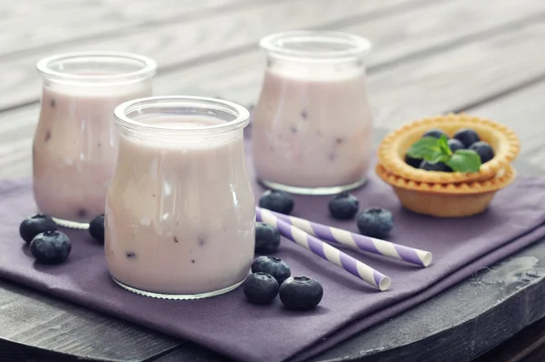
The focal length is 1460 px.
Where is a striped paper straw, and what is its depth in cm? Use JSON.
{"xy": [360, 241], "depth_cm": 66.0}
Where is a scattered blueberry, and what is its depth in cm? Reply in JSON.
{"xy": [272, 267], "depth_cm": 62.2}
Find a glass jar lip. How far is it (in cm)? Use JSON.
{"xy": [183, 103], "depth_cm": 63.7}
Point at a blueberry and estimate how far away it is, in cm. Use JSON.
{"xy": [301, 293], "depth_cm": 59.3}
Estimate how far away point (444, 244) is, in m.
0.67
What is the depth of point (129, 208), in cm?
60.5
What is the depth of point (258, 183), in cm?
75.8
